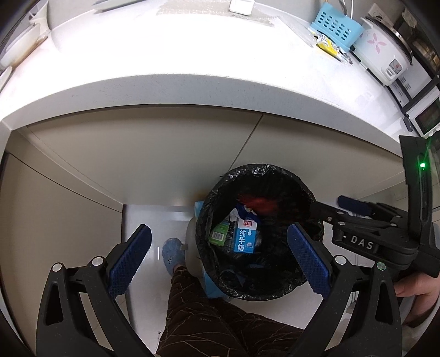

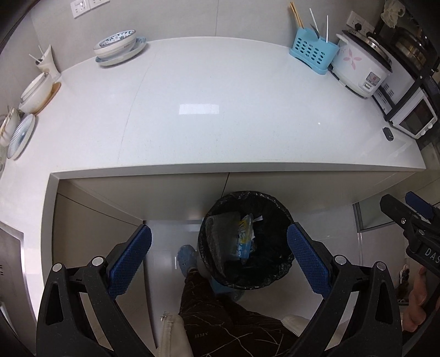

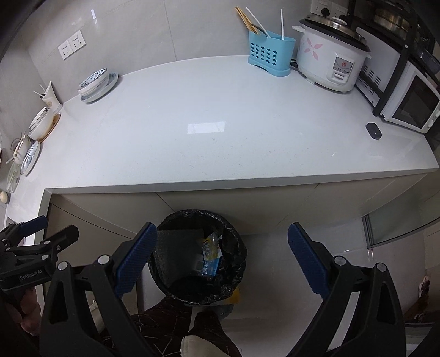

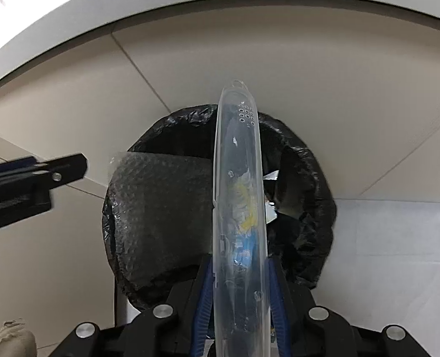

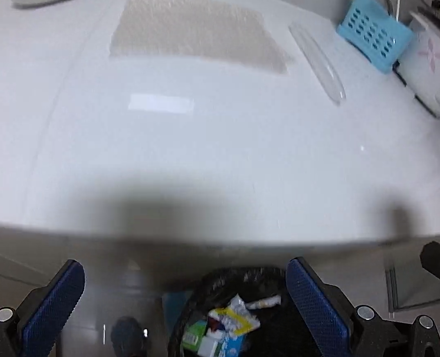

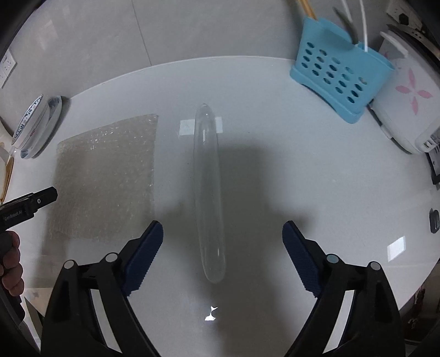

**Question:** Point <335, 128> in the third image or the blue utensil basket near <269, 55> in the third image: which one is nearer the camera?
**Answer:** point <335, 128> in the third image

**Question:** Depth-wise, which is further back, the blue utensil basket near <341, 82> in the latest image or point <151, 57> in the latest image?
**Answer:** point <151, 57> in the latest image

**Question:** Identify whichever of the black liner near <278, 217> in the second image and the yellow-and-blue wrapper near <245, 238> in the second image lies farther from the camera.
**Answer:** yellow-and-blue wrapper

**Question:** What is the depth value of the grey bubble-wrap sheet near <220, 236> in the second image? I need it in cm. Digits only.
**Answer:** 47.1

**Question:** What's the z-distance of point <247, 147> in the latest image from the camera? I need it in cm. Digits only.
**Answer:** 20.2

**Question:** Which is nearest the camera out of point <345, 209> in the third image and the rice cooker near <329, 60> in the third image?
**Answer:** rice cooker near <329, 60> in the third image

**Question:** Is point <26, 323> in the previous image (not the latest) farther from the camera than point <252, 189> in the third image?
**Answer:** no

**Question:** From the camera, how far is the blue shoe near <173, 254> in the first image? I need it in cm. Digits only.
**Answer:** 79.9

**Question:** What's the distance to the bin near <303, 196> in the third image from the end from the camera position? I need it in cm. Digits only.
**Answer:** 29.1

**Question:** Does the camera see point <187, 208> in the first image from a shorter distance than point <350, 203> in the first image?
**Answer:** no

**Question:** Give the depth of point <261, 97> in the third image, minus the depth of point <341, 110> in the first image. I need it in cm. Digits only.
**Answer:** 24.9

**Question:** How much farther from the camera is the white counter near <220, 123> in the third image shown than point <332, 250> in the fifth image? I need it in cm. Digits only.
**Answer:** 13.7

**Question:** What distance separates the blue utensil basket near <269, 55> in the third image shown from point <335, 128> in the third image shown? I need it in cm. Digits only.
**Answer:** 30.2

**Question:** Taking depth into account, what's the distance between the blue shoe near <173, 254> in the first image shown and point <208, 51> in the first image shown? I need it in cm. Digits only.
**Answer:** 87.0

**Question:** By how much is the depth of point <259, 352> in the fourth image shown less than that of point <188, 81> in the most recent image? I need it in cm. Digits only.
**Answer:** 14.7

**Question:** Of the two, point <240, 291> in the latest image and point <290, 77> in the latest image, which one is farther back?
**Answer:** point <290, 77> in the latest image

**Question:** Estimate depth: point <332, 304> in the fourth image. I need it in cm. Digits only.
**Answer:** 75.2

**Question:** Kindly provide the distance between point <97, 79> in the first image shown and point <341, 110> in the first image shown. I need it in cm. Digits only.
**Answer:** 25.6

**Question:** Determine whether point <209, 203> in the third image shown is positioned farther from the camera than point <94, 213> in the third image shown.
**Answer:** no

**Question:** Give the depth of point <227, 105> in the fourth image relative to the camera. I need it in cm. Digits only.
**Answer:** 15.7

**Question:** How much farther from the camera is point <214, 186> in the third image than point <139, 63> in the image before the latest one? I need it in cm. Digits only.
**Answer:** 6.9

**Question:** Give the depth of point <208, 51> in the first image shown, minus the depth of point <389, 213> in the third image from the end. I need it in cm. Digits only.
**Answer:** -64.9

